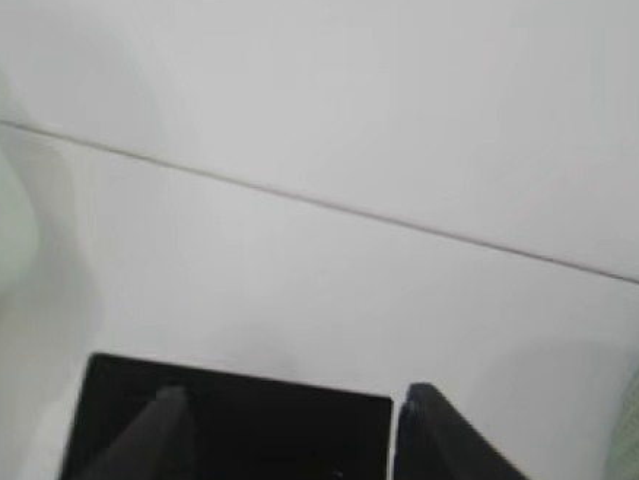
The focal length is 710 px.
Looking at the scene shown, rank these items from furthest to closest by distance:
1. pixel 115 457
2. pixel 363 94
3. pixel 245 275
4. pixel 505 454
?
pixel 363 94
pixel 245 275
pixel 505 454
pixel 115 457

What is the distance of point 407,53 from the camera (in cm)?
35.1

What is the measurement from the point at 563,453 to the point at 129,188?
0.206 m

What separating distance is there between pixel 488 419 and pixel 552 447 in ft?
0.082

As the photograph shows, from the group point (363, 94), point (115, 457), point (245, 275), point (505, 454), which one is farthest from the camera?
point (363, 94)

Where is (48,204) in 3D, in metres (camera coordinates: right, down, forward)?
(-0.116, -0.015, 0.305)

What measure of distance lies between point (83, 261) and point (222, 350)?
7.0cm

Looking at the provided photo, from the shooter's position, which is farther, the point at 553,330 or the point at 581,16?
the point at 581,16

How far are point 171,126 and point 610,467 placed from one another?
0.743 feet

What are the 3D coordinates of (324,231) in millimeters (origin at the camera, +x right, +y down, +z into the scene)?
(2, -4, 306)

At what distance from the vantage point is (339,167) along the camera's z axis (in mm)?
322

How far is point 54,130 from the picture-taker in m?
0.321

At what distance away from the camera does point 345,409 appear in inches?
6.79

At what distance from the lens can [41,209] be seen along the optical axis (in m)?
0.304

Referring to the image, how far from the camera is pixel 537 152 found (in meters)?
0.331

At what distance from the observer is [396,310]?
292 mm

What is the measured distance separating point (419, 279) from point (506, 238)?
4.4 centimetres

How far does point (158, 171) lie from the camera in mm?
315

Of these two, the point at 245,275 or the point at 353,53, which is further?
the point at 353,53

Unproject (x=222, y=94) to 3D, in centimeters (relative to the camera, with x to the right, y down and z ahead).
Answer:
(-4.5, -6.8, 33.5)

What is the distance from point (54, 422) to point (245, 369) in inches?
2.88

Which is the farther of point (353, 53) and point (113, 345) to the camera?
point (353, 53)

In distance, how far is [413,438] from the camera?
0.103 metres
